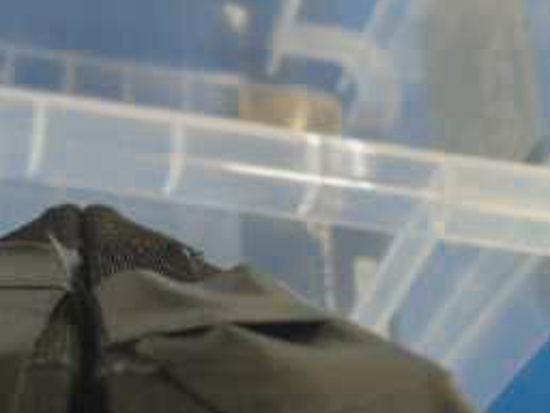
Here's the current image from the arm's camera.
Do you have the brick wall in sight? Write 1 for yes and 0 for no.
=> 0
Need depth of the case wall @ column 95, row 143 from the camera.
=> Somewhere near 302 mm.
